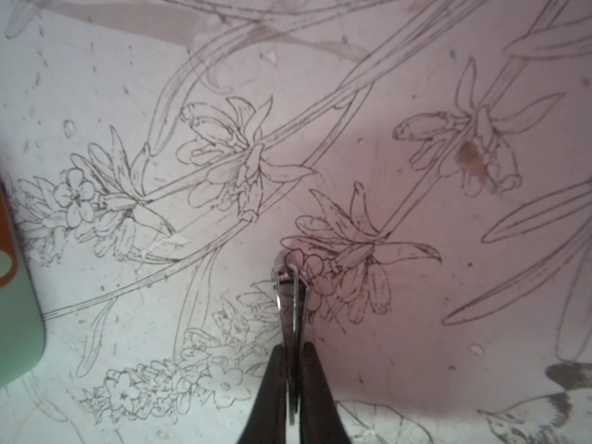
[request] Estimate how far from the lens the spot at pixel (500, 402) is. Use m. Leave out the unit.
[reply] 0.089
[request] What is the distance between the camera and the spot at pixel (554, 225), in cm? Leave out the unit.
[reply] 7.9
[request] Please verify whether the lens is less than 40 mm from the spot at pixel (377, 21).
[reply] no
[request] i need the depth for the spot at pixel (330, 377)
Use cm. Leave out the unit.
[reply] 9.8
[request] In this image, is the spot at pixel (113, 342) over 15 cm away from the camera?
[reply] no
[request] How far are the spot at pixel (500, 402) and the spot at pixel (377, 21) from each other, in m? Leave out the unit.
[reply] 0.127
